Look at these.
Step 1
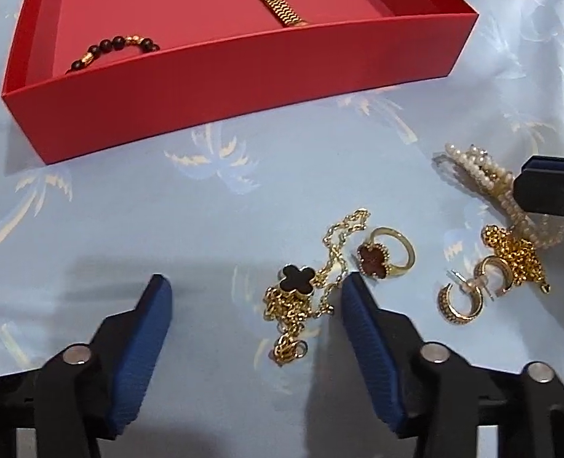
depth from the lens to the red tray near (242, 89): 16 centimetres
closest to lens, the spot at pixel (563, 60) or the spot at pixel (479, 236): The spot at pixel (479, 236)
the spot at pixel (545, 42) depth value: 25 centimetres
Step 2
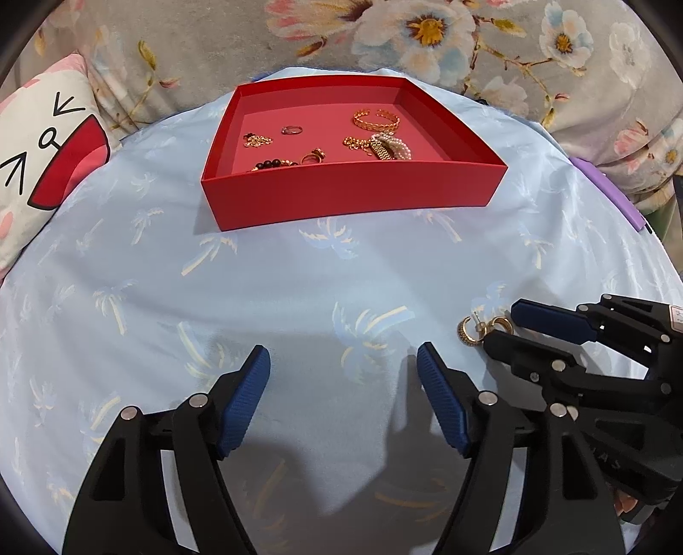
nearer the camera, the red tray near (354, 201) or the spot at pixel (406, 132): The red tray near (354, 201)
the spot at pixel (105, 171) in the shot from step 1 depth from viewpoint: 15 centimetres
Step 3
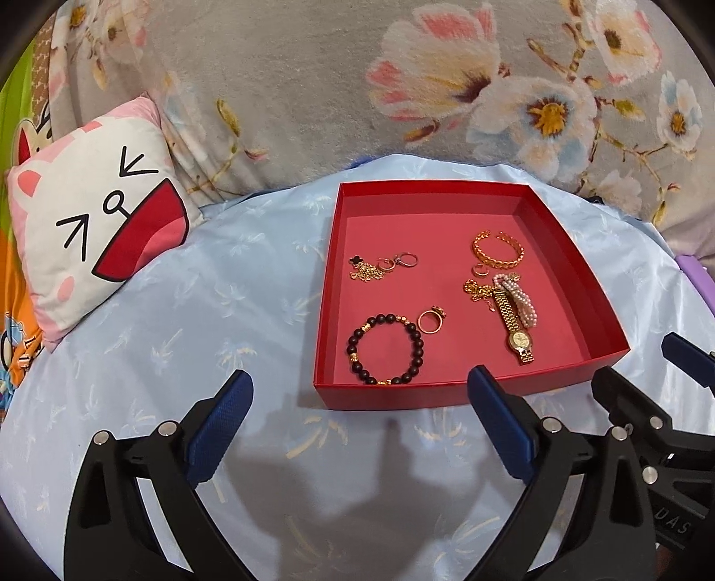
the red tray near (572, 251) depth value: 21 centimetres
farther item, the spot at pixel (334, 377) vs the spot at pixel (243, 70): The spot at pixel (243, 70)
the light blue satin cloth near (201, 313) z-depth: 26 centimetres
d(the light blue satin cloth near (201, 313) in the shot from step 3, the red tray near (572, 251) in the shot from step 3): 39 centimetres
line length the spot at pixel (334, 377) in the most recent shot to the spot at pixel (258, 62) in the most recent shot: 40 centimetres
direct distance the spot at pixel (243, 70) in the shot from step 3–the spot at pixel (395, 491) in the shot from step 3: 49 centimetres
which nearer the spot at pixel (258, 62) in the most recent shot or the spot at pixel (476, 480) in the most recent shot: The spot at pixel (476, 480) in the most recent shot
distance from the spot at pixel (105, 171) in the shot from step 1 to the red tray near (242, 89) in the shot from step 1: 7 centimetres
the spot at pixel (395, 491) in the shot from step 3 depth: 13 centimetres
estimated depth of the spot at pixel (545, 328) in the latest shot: 21 centimetres
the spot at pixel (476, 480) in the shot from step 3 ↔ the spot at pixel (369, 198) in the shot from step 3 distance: 30 centimetres
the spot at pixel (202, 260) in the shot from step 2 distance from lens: 16 centimetres
